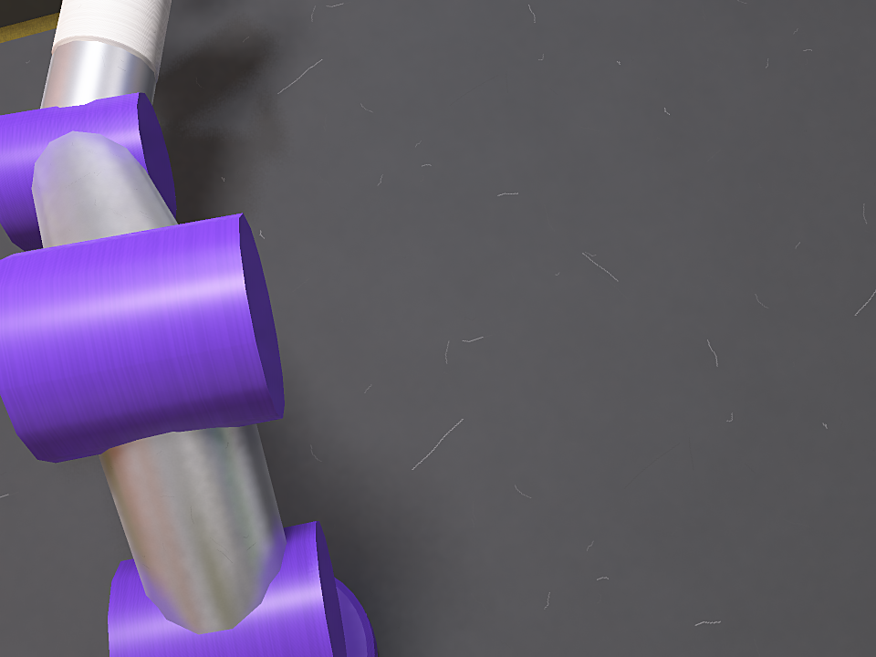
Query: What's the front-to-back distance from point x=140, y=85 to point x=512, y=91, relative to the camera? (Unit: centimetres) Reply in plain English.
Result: About 17.5 cm further away.
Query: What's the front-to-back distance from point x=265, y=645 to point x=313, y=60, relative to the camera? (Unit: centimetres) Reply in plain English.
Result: About 37.4 cm further away.
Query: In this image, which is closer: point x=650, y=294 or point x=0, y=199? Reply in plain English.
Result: Point x=0, y=199 is in front.
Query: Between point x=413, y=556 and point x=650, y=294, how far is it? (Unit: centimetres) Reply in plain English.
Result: Roughly 24.7 cm in a straight line.
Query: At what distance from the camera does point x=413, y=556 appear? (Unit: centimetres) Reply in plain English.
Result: 57.2 cm from the camera.
